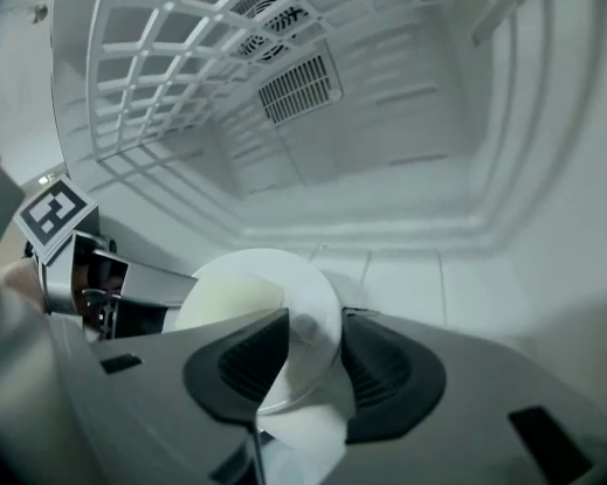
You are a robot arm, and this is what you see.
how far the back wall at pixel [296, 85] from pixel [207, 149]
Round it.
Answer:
17 centimeters
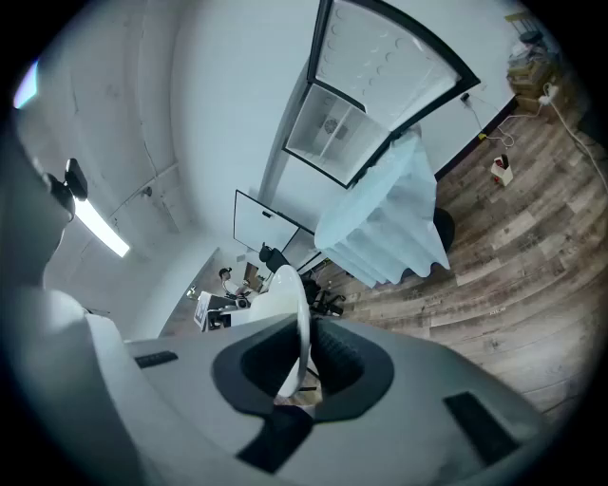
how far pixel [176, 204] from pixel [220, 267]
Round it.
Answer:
179 centimeters
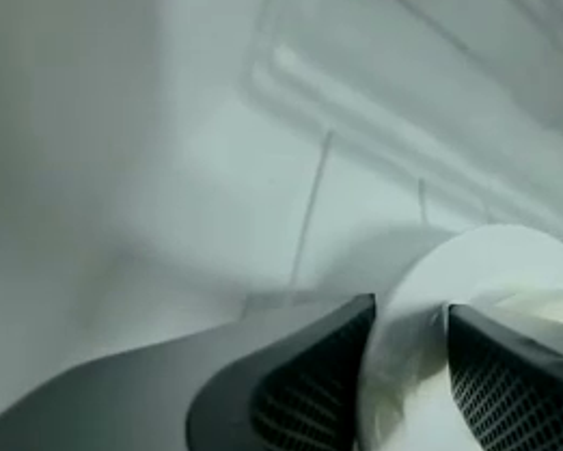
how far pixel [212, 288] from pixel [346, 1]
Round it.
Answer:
16 centimeters
